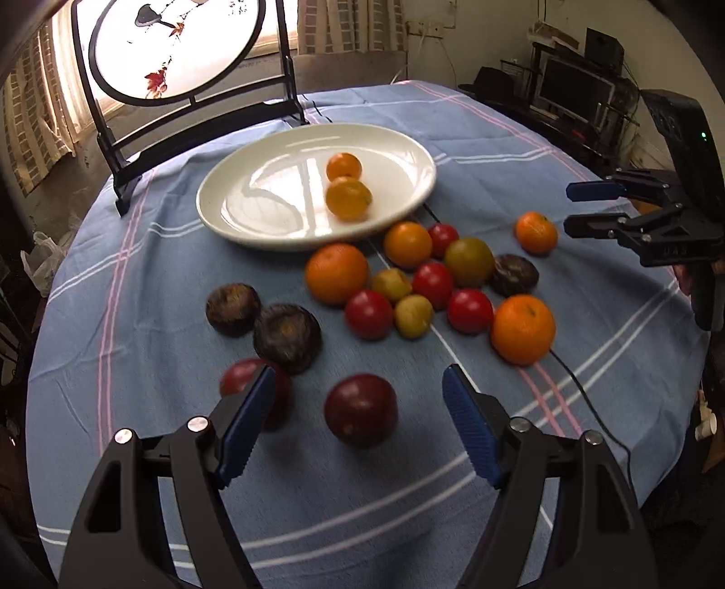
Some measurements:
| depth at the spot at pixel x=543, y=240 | 207 millimetres |
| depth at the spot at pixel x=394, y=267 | 219 millimetres |
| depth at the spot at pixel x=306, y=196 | 275 millimetres |
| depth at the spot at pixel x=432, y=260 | 220 millimetres |
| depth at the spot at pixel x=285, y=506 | 117 millimetres |
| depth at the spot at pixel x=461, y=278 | 188 millimetres |
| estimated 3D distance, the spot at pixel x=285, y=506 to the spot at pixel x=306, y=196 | 271 millimetres |
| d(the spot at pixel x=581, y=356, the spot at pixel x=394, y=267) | 168 millimetres |
